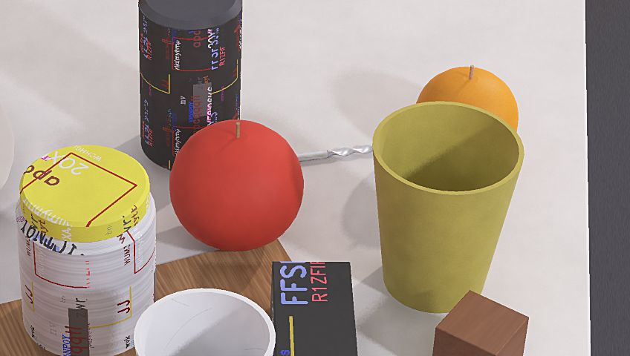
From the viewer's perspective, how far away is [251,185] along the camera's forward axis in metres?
1.153

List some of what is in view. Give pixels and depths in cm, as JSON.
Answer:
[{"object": "cup", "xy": [437, 224], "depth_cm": 111.2}, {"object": "can", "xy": [186, 70], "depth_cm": 120.8}]

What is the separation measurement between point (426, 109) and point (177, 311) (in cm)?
22.7

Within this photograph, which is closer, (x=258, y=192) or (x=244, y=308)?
(x=244, y=308)

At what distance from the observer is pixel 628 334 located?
244.3 centimetres

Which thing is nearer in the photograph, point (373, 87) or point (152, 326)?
point (152, 326)

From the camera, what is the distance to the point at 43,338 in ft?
3.653

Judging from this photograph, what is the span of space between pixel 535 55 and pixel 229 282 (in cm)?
33.6

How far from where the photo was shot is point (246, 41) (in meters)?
1.387

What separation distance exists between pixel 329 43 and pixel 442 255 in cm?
30.3

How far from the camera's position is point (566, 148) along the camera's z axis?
1304 mm

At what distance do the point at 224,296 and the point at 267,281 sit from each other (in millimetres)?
161

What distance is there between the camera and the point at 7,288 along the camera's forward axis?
3.840ft

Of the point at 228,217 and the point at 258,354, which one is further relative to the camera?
the point at 228,217

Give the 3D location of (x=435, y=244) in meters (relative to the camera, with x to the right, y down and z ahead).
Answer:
(0.071, 0.039, 1.125)

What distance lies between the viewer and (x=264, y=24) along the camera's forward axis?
1.405 m

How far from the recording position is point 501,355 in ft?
3.591

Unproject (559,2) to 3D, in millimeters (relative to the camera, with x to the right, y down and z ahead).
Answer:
(184, -133, 1445)
